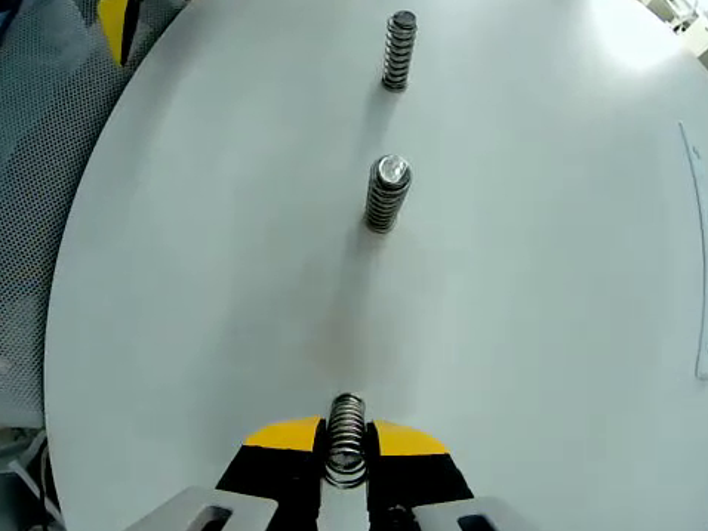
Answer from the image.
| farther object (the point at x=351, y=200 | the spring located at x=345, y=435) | the point at x=351, y=200 |
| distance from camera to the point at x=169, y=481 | 14.1cm |
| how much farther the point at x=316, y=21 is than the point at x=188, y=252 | 2.9cm |
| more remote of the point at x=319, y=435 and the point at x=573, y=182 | the point at x=573, y=182 |
